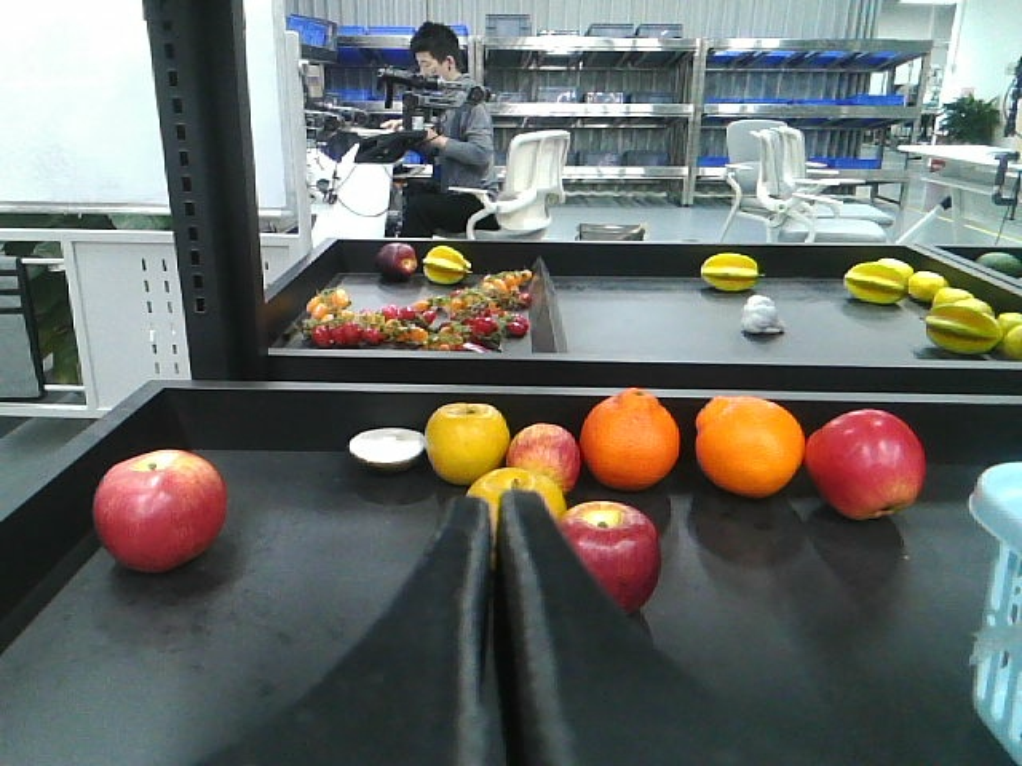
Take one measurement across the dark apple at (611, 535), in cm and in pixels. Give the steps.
True span ≈ 7.6 cm
Edges: (584, 503), (653, 586)
Span in pixels = √((653 − 584)² + (586 − 503)²) = 108 px
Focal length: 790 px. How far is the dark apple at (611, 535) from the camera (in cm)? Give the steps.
Distance from the camera = focal length × true span / span in pixels = 790 × 7.6 / 108 = 55.6 cm
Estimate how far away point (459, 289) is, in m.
1.518
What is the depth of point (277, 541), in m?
0.673
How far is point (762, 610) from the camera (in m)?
0.597
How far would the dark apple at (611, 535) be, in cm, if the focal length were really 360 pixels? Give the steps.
Distance from the camera = focal length × true span / span in pixels = 360 × 7.6 / 108 = 25.3 cm
